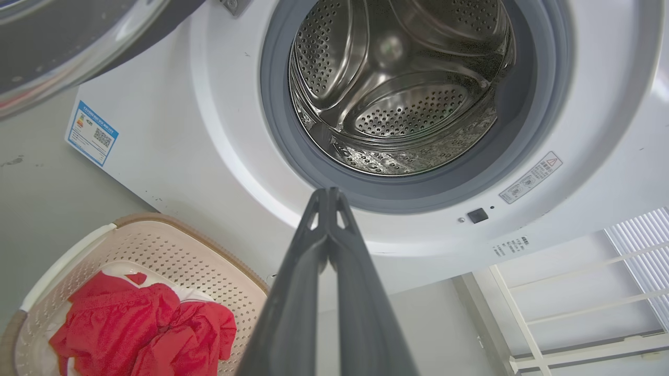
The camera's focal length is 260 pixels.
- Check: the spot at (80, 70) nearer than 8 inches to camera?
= Yes.
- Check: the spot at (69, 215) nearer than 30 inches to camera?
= Yes.
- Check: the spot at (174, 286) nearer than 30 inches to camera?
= Yes.
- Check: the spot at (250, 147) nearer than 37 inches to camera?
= Yes.
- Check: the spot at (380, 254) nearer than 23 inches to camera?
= Yes.
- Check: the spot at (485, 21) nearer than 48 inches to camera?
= Yes.
